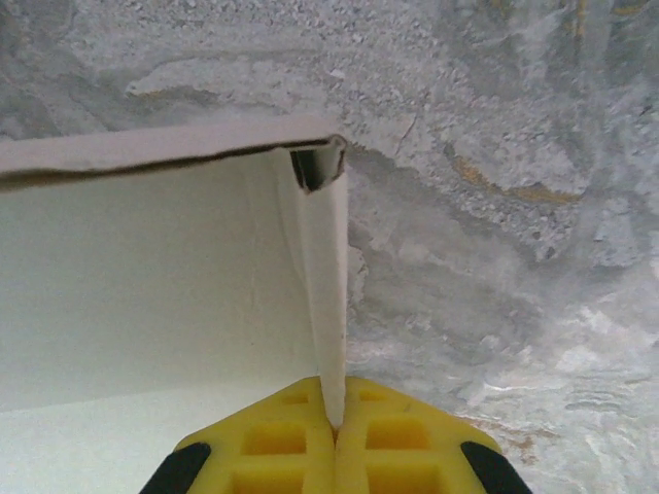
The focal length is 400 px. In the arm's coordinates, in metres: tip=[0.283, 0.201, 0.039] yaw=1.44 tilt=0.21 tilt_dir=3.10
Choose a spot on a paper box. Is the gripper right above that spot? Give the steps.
Paper box: pixel (172, 257)
Going straight down, the gripper lands at: (336, 348)
Gap right in the image ≈ -0.042 m
Gap up in the image ≈ 0.030 m
Image right, in the arm's axes = (cos(yaw), sin(yaw)) = (cos(1.44), sin(1.44)) = (0.130, 0.991)
Image up, in the arm's axes = (-sin(yaw), cos(yaw)) = (-0.991, 0.130)
Move = gap right * image right + gap up * image up = -0.042 * (0.130, 0.991) + 0.030 * (-0.991, 0.130) = (-0.035, -0.038) m
New position = tip + move = (0.283, 0.201) + (-0.035, -0.038) = (0.248, 0.163) m
Distance to move = sqrt((-0.035)^2 + (-0.038)^2) = 0.052 m
Lined up (within 0.02 m)? 0.052 >= 0.02, so no
